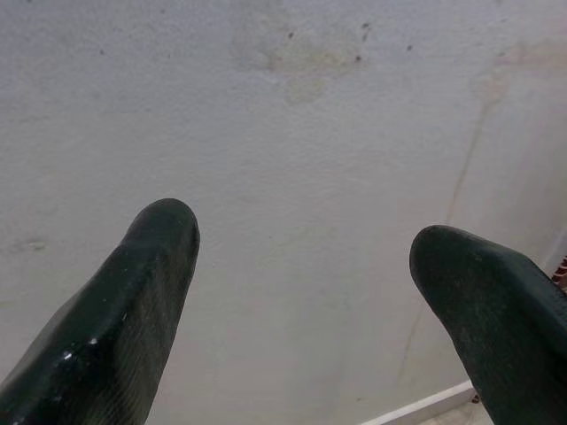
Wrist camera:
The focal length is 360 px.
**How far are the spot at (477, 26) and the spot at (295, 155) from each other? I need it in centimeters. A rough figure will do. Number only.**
22

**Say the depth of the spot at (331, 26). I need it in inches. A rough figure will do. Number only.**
12

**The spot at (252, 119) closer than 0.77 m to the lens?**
Yes.

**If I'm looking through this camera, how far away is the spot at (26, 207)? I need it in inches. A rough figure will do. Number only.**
11

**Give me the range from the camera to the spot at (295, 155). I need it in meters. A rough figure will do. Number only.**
0.36

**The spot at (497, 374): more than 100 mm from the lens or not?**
No.

